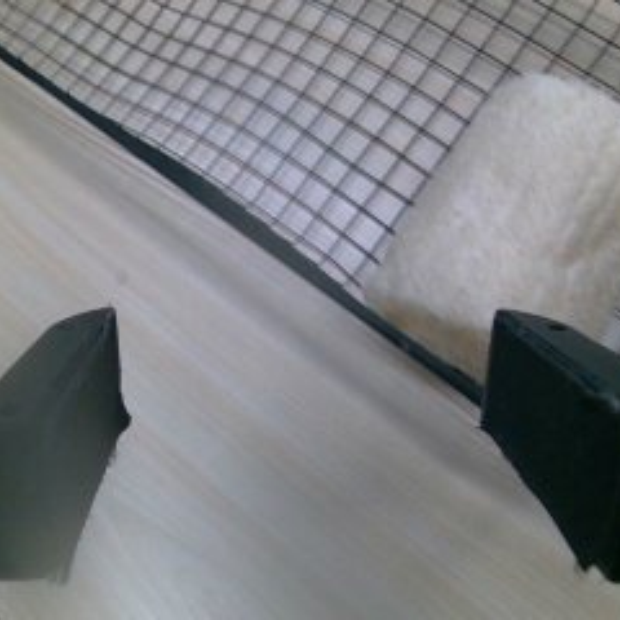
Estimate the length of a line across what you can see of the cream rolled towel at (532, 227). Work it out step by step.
True span ≈ 8.2 cm
Opposite edges: (450, 363), (611, 101)
Span in the image = sqrt((611 - 450)^2 + (363 - 101)^2) = 308 px
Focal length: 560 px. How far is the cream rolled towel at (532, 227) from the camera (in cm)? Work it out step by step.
Distance = focal length * true span / span in the image = 560 * 8.2 / 308 = 14.9 cm
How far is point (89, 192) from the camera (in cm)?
26.4
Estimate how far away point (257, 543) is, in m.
0.214
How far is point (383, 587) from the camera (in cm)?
19.8
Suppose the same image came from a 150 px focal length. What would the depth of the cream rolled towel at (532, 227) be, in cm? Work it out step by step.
Distance = focal length * true span / span in the image = 150 * 8.2 / 308 = 4.0 cm
